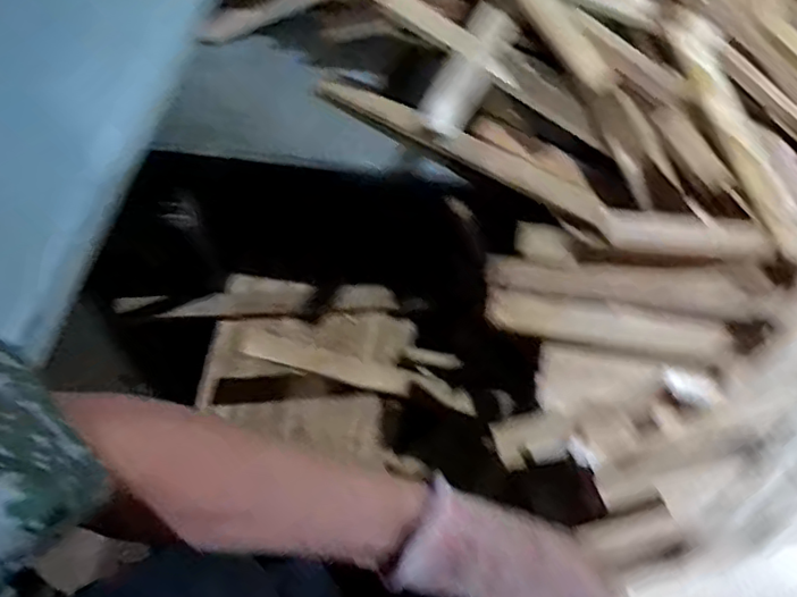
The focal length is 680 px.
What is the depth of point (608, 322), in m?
0.773
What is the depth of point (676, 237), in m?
0.819
